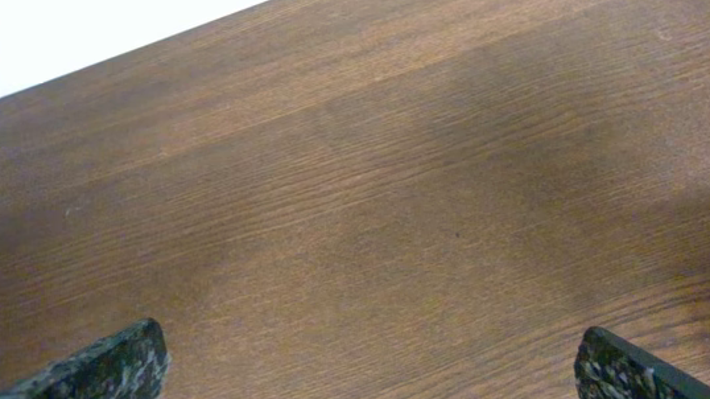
3D distance between the spot at 181,159 and the spot at 343,258 ... 18 cm.
nearer the camera, the spot at 186,189 or the spot at 343,258 ... The spot at 343,258.
line length the spot at 186,189 to the spot at 268,282 ... 12 cm.
measured distance the spot at 689,270 to the spot at 195,171 ... 39 cm.
the spot at 195,171 distance from lens ... 39 cm.
range to the spot at 181,159 ... 40 cm.
the spot at 503,201 depth from viewpoint ... 32 cm.
